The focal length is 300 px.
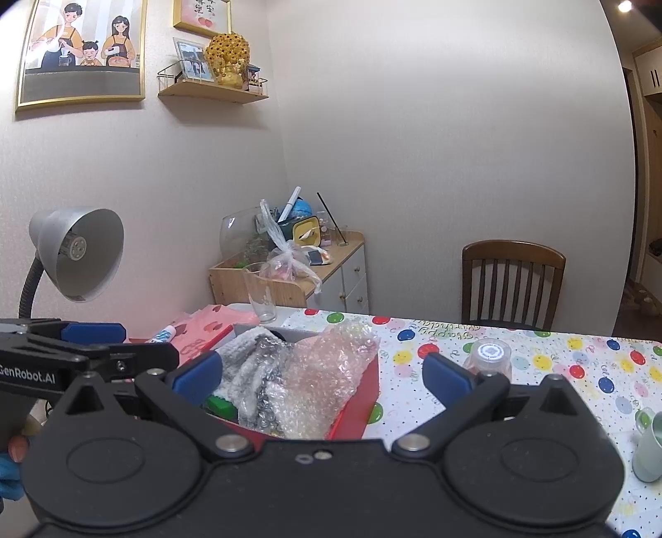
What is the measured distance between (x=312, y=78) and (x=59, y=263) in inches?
49.79

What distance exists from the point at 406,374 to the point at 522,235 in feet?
3.012

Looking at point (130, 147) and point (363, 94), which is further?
point (363, 94)

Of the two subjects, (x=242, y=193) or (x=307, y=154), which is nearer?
(x=242, y=193)

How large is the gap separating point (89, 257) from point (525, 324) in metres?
1.450

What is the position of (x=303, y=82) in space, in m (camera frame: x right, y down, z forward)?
(-0.095, -0.898, 1.178)

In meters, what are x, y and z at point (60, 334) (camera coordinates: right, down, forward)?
(-0.201, 0.040, 0.169)

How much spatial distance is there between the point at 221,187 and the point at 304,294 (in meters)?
0.503

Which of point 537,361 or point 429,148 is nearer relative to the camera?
point 537,361

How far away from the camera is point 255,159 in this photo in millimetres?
1163

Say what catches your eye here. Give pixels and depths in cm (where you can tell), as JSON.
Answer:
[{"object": "desk lamp", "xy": [79, 253], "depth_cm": 33.9}, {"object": "open red box", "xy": [366, 383], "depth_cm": 41.5}, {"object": "silvery padded sheet", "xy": [265, 373], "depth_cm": 42.2}, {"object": "mug", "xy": [650, 443]}, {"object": "white fuzzy cloth", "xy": [242, 352], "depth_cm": 42.3}]

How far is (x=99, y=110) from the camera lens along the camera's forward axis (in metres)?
0.533

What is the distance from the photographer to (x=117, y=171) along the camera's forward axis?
0.626 metres

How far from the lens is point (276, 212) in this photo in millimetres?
1238

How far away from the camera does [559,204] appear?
3.102ft

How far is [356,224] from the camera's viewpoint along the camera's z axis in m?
1.348

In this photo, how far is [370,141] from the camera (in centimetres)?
118.2

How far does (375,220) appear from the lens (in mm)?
1308
